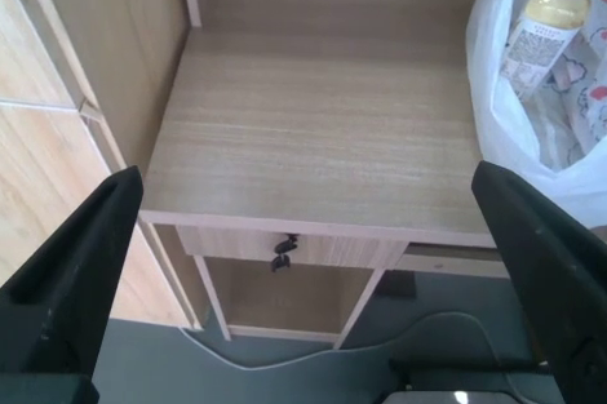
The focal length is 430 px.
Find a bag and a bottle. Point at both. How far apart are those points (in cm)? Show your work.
Bag: pixel (566, 138), depth ≈ 52.5 cm
Bottle: pixel (557, 9), depth ≈ 45.2 cm
Gap in the image plane ≈ 14.2 cm
Depth gap = 52.5 - 45.2 = 7.3 cm
Distance = √(gap in the image plane² + depth gap²) = √(14.2² + 7.3²) = 16.0 cm
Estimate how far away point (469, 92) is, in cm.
58.5
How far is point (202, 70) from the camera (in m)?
0.603
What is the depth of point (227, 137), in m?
0.536
